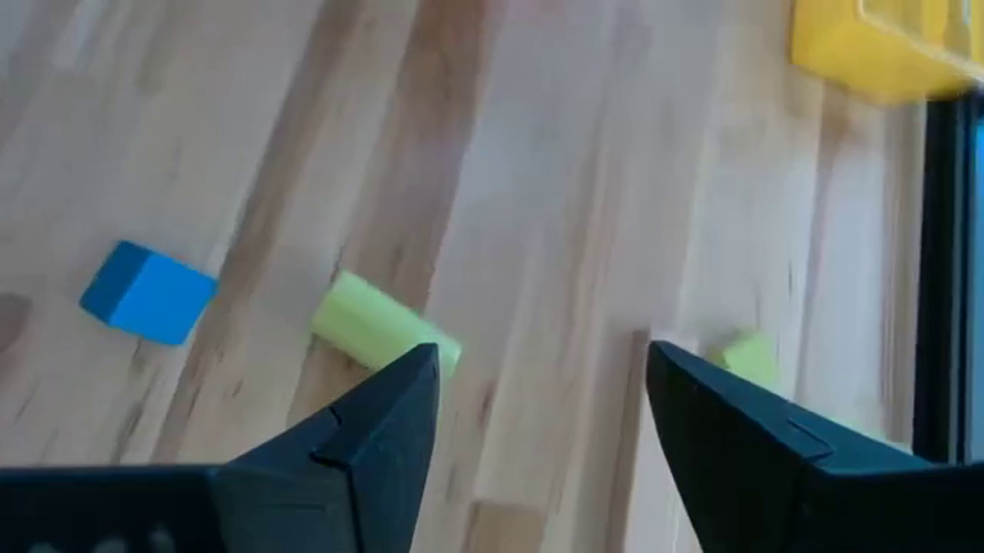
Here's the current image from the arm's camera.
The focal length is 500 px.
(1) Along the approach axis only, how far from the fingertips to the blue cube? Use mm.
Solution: Roughly 76 mm
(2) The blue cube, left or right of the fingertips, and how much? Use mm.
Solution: 144 mm left
